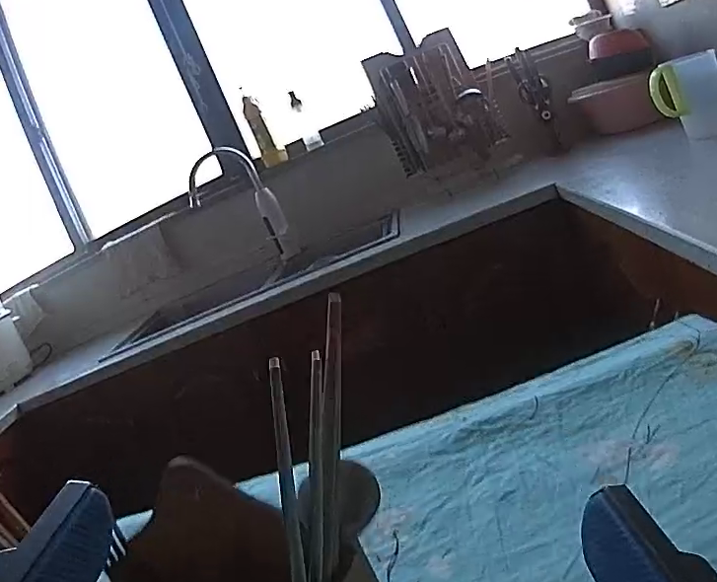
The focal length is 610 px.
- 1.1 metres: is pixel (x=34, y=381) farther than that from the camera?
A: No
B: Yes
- B
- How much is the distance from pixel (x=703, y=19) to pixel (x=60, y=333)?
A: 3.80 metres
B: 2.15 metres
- B
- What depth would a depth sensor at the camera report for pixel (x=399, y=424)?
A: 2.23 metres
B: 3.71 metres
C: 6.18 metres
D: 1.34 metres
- D
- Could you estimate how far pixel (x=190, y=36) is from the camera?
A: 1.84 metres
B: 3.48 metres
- A
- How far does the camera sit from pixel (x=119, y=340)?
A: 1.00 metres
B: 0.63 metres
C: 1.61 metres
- C
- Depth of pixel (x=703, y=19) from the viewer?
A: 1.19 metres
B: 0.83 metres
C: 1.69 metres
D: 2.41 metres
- A
